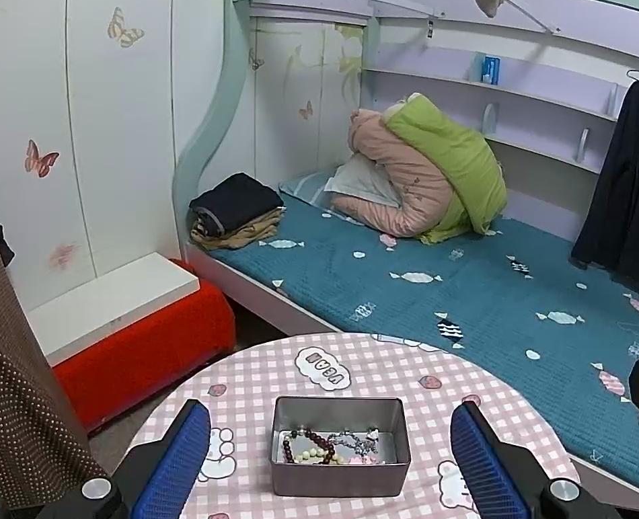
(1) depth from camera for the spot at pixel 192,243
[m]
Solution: 1.56 m
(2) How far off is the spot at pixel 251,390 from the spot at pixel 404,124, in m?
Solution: 1.29 m
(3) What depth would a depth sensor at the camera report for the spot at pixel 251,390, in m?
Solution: 0.54 m
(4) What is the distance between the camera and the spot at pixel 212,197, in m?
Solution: 1.51 m
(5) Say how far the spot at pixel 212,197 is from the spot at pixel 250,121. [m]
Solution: 0.41 m
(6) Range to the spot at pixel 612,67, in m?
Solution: 1.28 m
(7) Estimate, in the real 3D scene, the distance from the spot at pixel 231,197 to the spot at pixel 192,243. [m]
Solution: 0.24 m
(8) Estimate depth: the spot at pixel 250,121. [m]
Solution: 1.68 m
